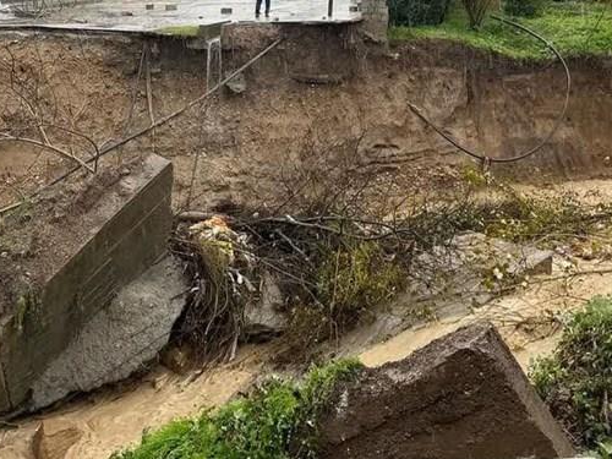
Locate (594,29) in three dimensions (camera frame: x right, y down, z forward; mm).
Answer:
(4184, -2901, 12162)

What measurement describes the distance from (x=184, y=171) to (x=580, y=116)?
5.74m

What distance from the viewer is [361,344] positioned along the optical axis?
7500 mm

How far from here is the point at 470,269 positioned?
7.92 meters

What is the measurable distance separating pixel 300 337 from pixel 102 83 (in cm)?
457

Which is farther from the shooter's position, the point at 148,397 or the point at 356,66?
the point at 356,66

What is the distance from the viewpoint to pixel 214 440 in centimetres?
473

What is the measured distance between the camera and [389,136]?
11125mm

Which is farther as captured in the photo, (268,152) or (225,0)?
(225,0)

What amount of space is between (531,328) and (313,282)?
83.2 inches

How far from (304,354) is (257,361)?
48 cm

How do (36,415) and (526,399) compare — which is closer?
(526,399)

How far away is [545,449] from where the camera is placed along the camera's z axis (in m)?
4.17

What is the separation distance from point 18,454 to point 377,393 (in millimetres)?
3365

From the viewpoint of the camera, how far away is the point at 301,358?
7539 mm

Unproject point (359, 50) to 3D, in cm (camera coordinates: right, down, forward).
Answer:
(70, -235, 1085)

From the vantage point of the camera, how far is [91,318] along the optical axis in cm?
732

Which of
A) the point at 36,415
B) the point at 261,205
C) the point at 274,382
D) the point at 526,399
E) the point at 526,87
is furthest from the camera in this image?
the point at 526,87

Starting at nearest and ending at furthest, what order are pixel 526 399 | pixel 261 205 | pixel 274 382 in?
pixel 526 399 → pixel 274 382 → pixel 261 205

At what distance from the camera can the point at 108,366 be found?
24.1 ft

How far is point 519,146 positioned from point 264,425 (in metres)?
8.10

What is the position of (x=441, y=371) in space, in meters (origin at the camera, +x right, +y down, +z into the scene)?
(0.69, 0.73, 4.25)

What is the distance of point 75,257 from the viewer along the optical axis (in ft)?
21.8
